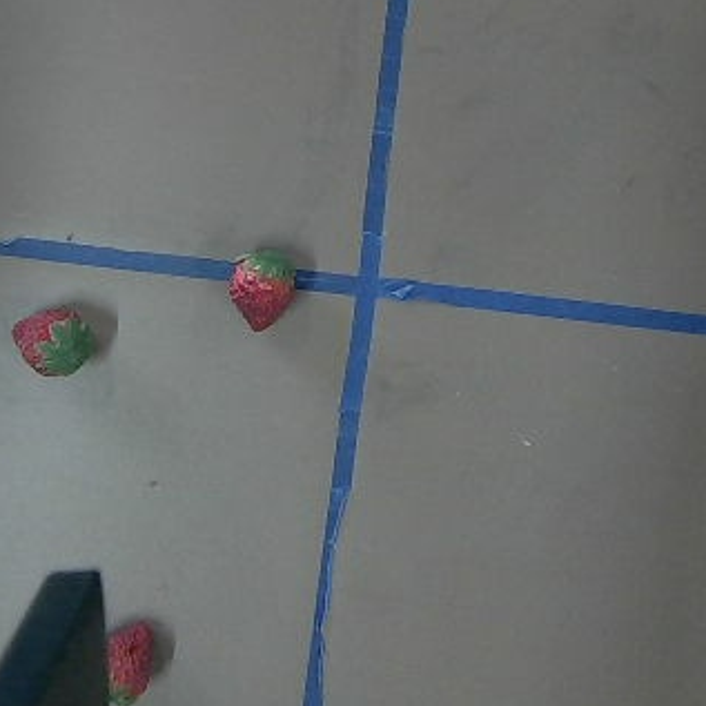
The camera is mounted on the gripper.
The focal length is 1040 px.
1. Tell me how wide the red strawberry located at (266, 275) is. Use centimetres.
Approx. 3.2 cm.
